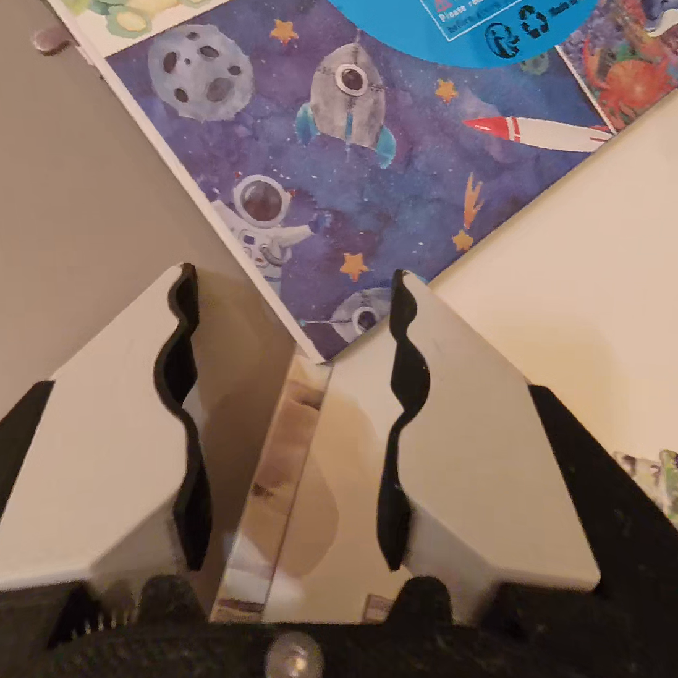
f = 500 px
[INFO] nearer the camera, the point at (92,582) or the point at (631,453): the point at (92,582)
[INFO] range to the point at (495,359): 10.1 cm
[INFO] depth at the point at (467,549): 6.7 cm
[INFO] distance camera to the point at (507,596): 6.4 cm
